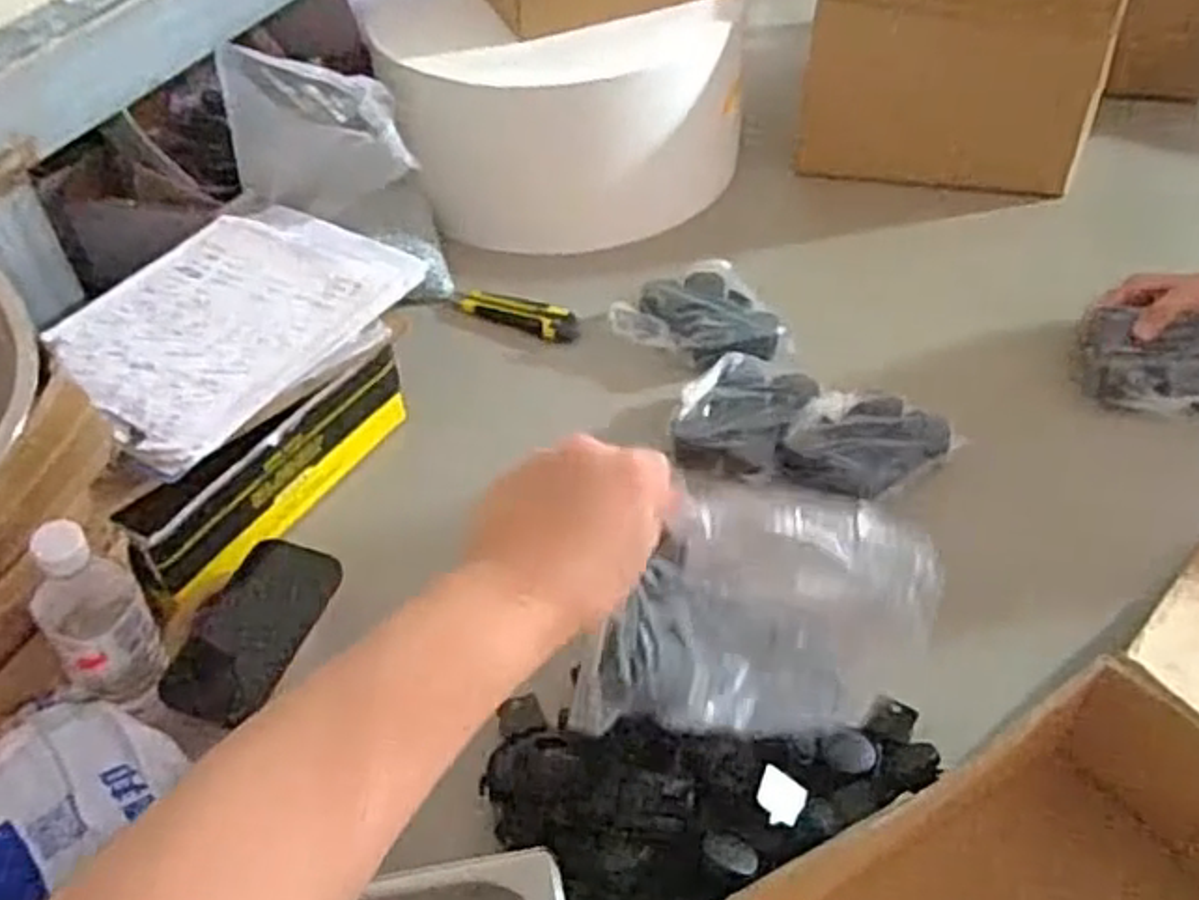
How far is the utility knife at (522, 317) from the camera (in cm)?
113.3
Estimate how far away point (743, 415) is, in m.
0.974
